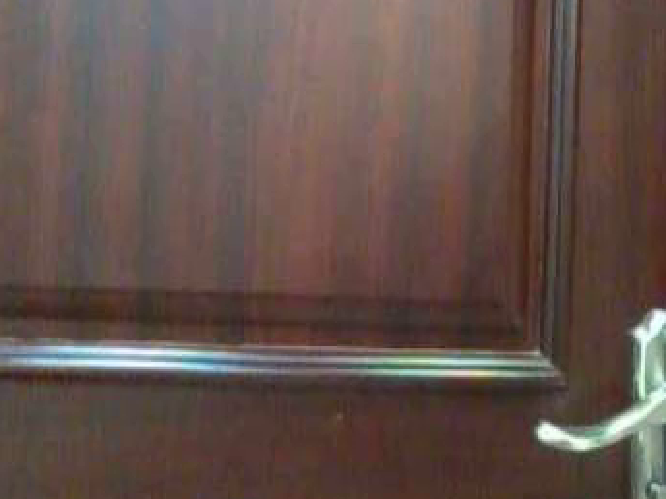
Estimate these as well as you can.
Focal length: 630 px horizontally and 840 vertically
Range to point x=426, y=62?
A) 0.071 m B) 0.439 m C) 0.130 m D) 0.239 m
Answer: B)
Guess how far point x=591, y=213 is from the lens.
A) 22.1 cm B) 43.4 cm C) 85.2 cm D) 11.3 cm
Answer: B)
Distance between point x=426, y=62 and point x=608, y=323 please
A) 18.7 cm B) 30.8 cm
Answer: A)
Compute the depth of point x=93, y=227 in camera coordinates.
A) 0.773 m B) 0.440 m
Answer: B)
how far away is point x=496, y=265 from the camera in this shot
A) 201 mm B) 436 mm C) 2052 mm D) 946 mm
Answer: B)
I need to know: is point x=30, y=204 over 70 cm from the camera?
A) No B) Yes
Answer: A)
